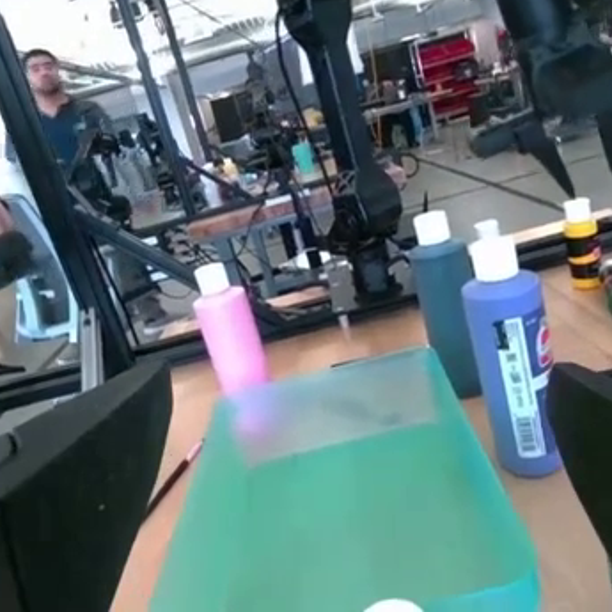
> For someone opposite the camera, to bring the pink bottle at (226, 318) closer to the dark grey bottle at (442, 263), should I say move it to your right or left?
Left.
> Which gripper side, left or right, should face the pink bottle at (226, 318) for a sideways push, as the camera sees it?
Left.
> With pixel x growing to the right, is the gripper's x-coordinate smaller or larger than the dark grey bottle at (442, 263)'s in the camera image?
Smaller.
